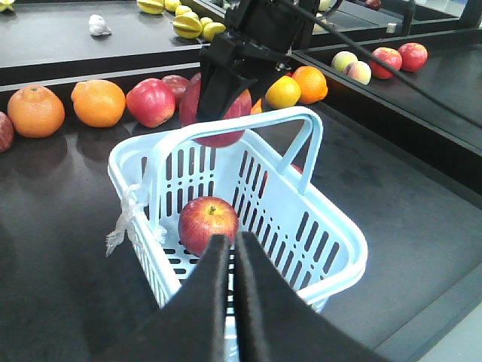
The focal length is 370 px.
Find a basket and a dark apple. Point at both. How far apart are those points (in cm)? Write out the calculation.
Basket: pixel (257, 182), depth ~ 48.6 cm
Dark apple: pixel (206, 216), depth ~ 46.9 cm
Offset across the image ~ 7.7 cm
Depth offset = 48.6 - 46.9 = 1.7 cm
Total distance = sqrt(offset across the image**2 + depth offset**2) = sqrt(7.7**2 + 1.7**2) = 7.9 cm
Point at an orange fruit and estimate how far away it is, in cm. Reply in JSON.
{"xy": [35, 111], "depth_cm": 63.8}
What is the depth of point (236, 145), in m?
0.507
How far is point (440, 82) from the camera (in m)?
1.179
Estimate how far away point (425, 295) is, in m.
0.492
